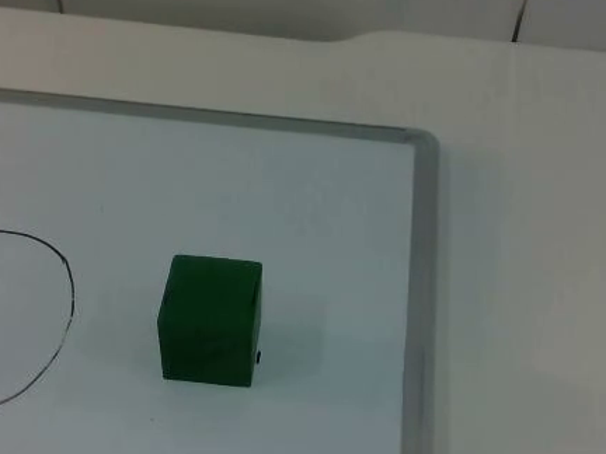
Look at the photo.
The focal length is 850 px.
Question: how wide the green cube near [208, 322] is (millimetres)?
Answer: 50 mm

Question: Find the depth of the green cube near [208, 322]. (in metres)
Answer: 0.430 m

